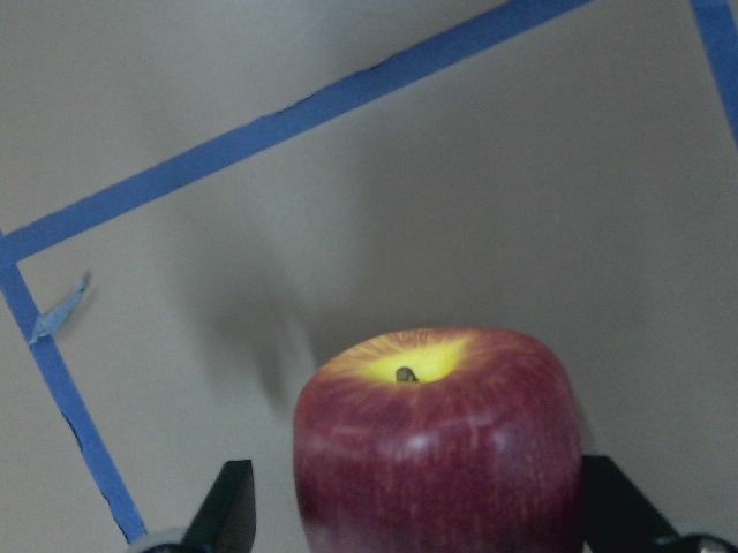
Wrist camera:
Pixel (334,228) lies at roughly 16.8 cm from the camera.
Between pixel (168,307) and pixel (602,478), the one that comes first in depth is pixel (602,478).
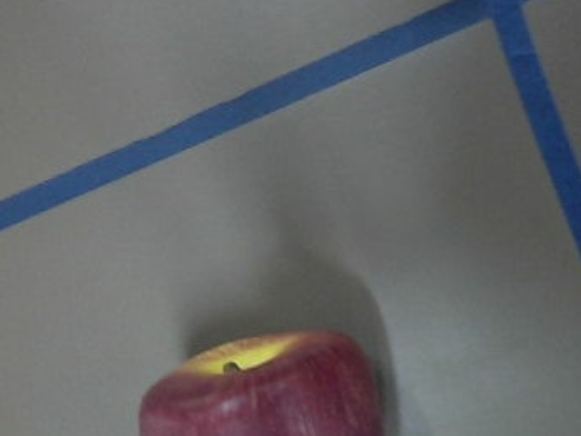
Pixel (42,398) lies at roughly 29.1 cm from the camera.
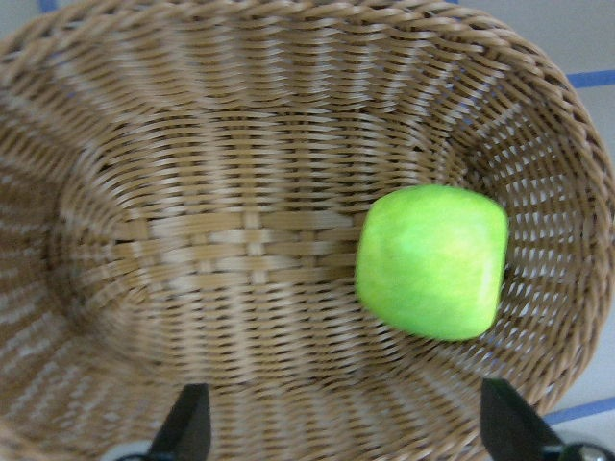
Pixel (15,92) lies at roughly 19.5 cm from the camera.
